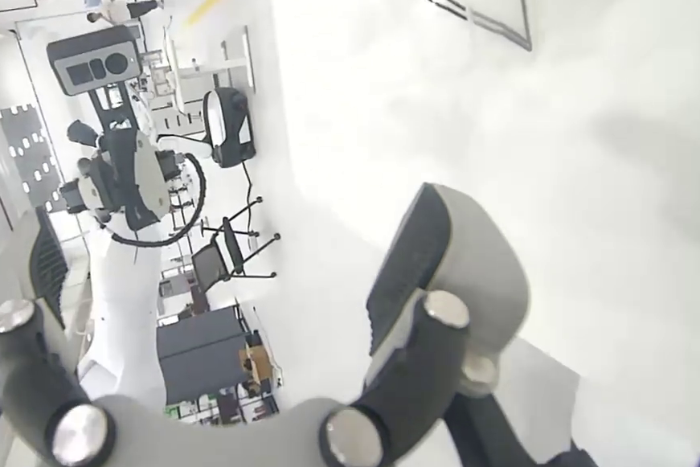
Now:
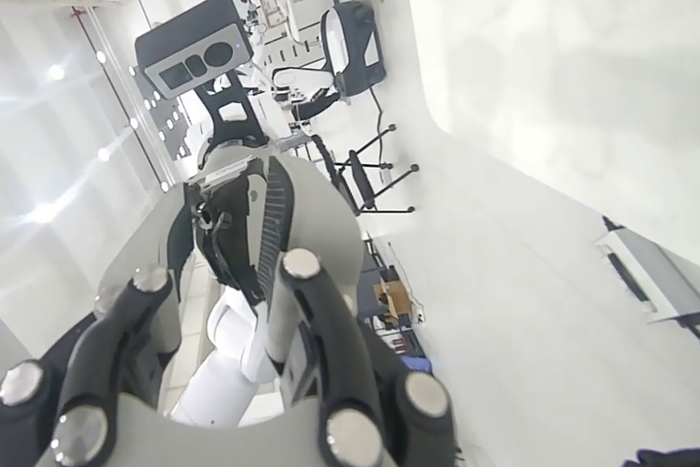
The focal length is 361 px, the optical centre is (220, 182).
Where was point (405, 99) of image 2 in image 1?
[271, 175]
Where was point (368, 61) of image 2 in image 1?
[242, 139]
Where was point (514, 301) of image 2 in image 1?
[353, 357]
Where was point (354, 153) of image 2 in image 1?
[226, 220]
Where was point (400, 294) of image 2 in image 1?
[262, 359]
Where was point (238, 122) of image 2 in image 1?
moved
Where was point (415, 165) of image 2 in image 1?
[277, 234]
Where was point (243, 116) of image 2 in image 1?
moved
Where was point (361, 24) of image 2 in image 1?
[237, 107]
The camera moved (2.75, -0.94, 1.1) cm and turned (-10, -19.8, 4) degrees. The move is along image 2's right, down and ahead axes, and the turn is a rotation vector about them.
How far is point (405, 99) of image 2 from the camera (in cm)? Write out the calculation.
Same point in image 1: (271, 175)
Lens distortion: small
Without the rotation = (271, 175) rotated by (10, 19.8, -4) degrees = (410, 97)
Parallax in x = 410 - 405 = 5 px, too small to triangulate
Estimated depth ≈ 251.0 cm
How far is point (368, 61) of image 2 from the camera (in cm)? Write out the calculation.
Same point in image 1: (242, 139)
Lens distortion: small
Without the rotation = (242, 139) rotated by (10, 19.8, -4) degrees = (373, 59)
Parallax in x = 373 - 368 = 5 px, too small to triangulate
Estimated depth ≈ 274.8 cm
